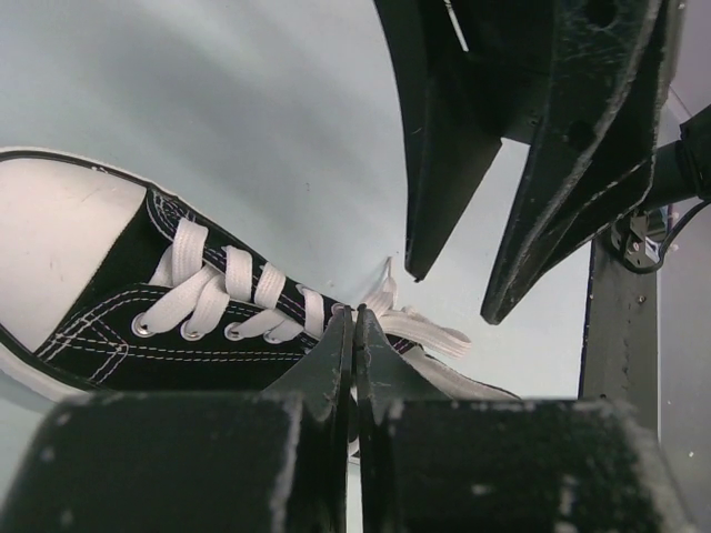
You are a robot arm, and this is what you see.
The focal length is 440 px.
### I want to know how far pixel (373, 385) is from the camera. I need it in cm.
8.4 centimeters

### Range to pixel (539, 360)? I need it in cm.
34.1 centimeters

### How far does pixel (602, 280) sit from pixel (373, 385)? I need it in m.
0.408 meters

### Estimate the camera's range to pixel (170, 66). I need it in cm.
22.6 centimeters

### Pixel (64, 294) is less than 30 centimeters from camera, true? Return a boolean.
True

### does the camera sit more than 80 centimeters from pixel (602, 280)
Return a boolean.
False

